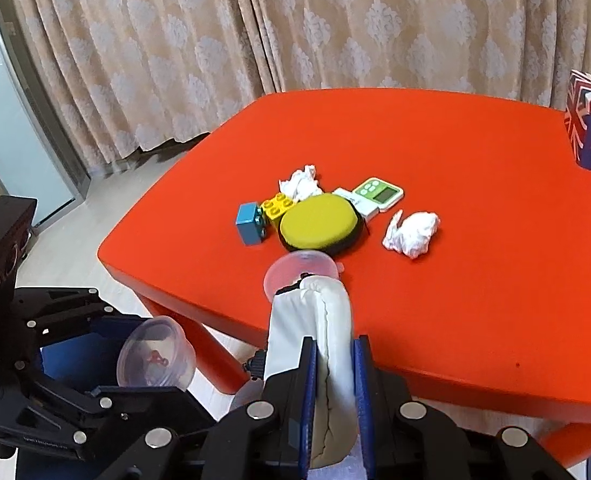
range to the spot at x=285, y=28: 113.0 cm
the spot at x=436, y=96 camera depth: 52.6 cm
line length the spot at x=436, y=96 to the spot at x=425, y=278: 42.3 cm
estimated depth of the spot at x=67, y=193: 179.5 cm
